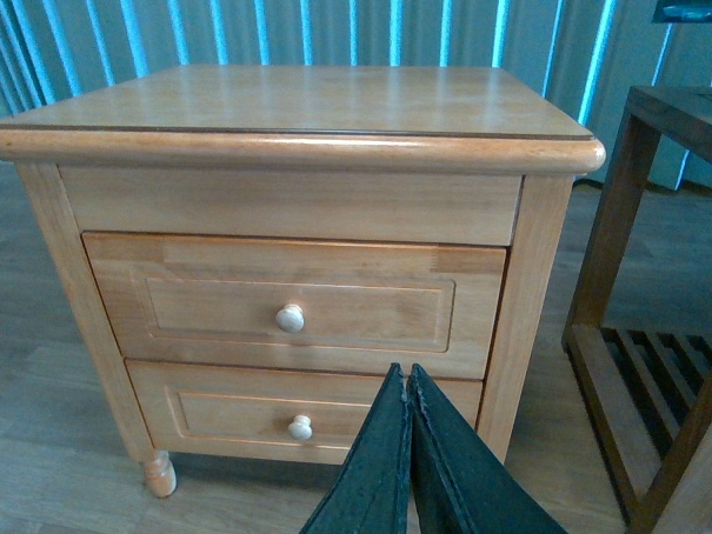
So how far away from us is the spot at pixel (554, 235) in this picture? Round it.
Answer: 15 inches
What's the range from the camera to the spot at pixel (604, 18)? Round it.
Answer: 54 inches
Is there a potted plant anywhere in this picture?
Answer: No, there is no potted plant in view.
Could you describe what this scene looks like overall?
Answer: A light wooden cabinet with round knobs on its front stands on a greyish plank floor, with a bluish-green ridged wall behind it. A dark piece of furniture with a slatted lower shelf is on the right. A dark, pointed gripper reaches in from the bottom of the view.
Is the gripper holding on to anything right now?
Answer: No, the gripper doesn't appear to be holding or touching anything.
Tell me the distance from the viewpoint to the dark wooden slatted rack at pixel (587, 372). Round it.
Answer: 30 inches
